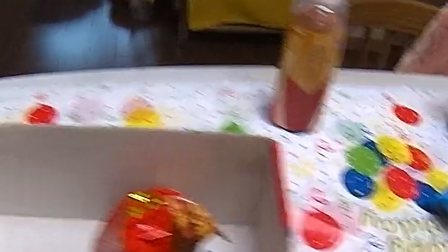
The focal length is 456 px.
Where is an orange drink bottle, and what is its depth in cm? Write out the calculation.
Location: (309, 52)
Edges: (282, 48), (340, 63)
Size in the image = sqrt((340 - 282)^2 + (63 - 48)^2) = 60 px
Actual size: about 6.8 cm
Depth = focal length * actual size / size in the image = 456 * 6.8 / 60 = 51.7 cm
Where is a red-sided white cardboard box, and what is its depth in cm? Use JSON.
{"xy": [121, 155], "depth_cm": 37.0}
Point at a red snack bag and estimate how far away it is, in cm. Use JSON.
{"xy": [158, 234], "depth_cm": 32.7}
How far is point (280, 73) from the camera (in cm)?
53.0
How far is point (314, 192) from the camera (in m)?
0.49
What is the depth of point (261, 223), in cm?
41.4
